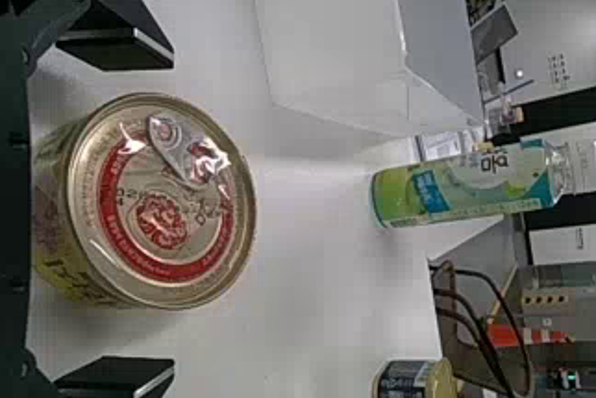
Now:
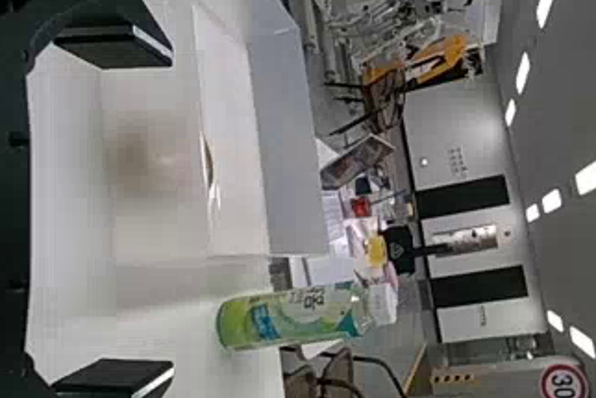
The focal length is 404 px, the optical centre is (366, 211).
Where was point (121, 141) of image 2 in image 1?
out of view
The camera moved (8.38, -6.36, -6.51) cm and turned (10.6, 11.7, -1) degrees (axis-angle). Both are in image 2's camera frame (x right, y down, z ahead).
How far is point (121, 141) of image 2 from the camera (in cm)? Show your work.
In image 1: out of view, so can't triangulate
Depth by eye ≈ 30.0 cm
